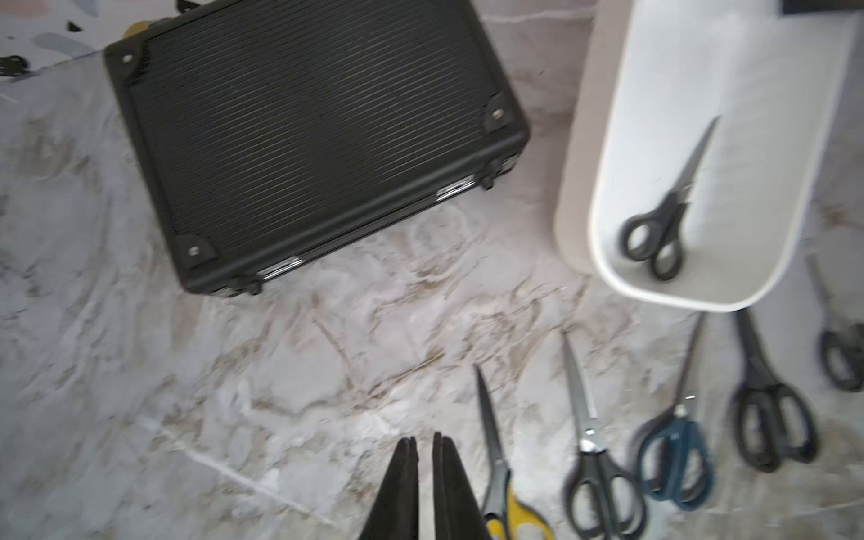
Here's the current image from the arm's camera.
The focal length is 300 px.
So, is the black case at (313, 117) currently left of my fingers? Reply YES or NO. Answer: YES
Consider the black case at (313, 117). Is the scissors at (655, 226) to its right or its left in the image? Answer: right
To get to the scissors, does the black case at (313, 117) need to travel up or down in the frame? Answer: down
